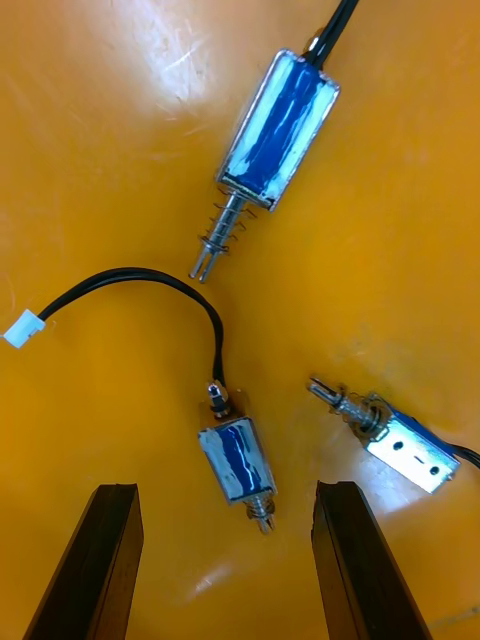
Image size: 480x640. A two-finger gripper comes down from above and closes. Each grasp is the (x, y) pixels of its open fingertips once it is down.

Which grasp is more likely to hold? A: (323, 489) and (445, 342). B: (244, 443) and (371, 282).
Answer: A

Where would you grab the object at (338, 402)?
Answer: [[335, 457], [416, 371]]

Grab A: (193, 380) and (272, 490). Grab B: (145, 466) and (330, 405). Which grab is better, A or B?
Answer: B

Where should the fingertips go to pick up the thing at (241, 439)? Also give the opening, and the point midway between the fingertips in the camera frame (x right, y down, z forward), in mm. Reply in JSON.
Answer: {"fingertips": [[184, 467], [299, 434]], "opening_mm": 38, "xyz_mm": [3, 45, 124]}

